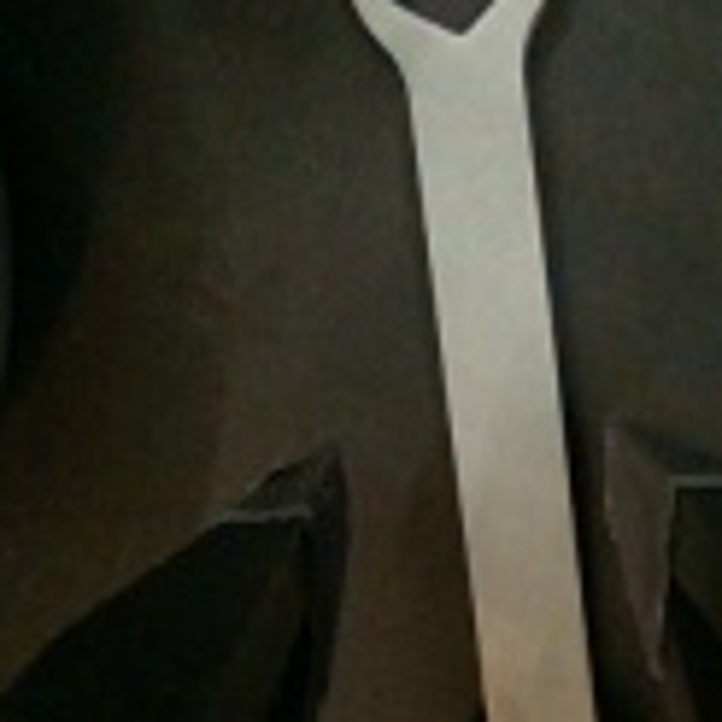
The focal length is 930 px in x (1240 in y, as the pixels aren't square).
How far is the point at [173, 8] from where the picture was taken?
160 millimetres
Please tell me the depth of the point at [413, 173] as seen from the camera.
155 millimetres
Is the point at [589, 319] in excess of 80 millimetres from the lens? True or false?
true
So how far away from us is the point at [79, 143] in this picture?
165 millimetres
